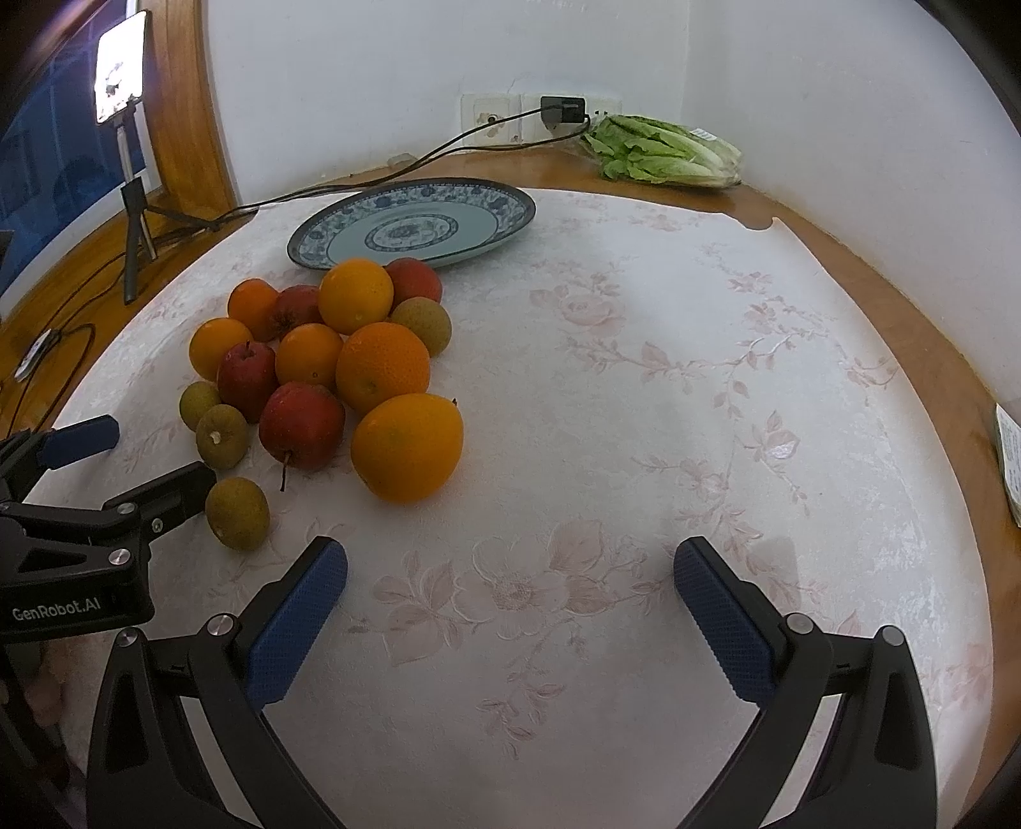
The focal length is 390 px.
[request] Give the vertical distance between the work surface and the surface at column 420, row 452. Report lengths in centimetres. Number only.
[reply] 2
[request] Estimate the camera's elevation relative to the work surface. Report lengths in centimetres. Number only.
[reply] 11
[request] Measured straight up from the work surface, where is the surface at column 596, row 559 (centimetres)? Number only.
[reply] 0
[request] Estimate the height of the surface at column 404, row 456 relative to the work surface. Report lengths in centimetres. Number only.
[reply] 2
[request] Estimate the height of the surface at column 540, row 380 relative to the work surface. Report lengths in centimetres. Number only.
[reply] 0
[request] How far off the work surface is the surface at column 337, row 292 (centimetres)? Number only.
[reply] 3
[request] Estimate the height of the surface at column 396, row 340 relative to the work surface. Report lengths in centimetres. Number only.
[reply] 3
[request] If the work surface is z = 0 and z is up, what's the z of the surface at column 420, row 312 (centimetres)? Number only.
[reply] 2
